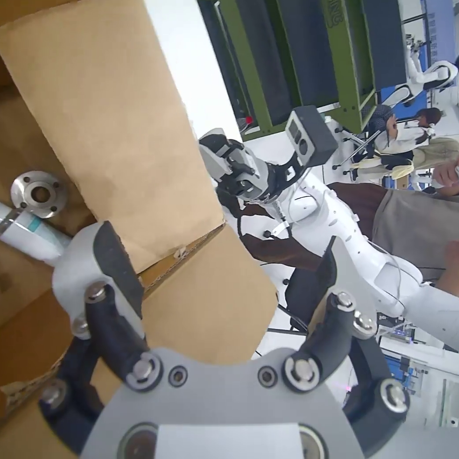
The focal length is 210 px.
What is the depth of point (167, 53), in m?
0.362
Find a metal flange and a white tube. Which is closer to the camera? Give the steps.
Metal flange: pixel (39, 194), depth ≈ 23.8 cm
White tube: pixel (16, 222), depth ≈ 20.4 cm
Depths: 20.4 < 23.8
Closer to the camera: white tube
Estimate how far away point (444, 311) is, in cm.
35.5
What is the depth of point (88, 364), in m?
0.078
